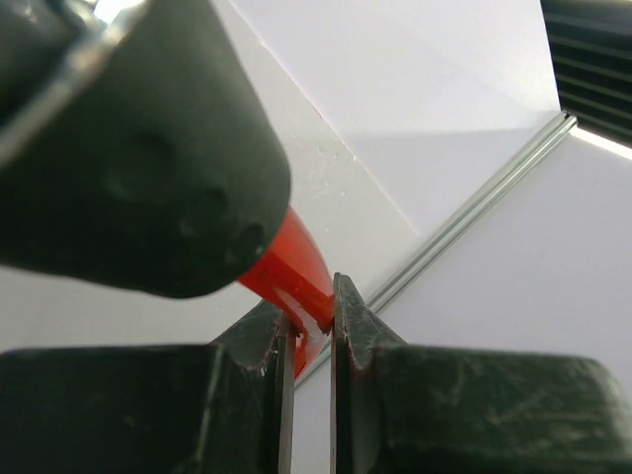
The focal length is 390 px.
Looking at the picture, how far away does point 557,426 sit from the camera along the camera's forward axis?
3.1 centimetres

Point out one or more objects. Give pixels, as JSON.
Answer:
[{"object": "cable", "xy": [292, 265]}]

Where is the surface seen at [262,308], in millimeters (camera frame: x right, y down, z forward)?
(-15, 19, 107)

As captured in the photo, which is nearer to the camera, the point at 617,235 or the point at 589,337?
the point at 589,337

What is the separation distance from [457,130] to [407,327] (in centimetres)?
37.1

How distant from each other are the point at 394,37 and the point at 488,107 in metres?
0.24

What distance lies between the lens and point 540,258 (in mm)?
666

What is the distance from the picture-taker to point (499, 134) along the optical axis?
69.5 cm

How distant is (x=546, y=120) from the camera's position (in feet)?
2.42

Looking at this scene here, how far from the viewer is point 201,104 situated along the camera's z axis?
0.04 metres

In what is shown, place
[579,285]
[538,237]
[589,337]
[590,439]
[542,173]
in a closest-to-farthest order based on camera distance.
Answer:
[590,439]
[589,337]
[579,285]
[538,237]
[542,173]

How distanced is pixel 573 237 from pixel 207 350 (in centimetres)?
76.2

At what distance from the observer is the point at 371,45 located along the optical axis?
49.2 cm

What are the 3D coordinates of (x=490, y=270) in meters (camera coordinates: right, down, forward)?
(0.319, 0.057, 0.706)

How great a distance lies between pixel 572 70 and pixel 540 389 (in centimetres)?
261.4

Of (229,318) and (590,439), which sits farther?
(229,318)

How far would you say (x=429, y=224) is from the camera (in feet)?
2.45

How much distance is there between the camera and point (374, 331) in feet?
0.30
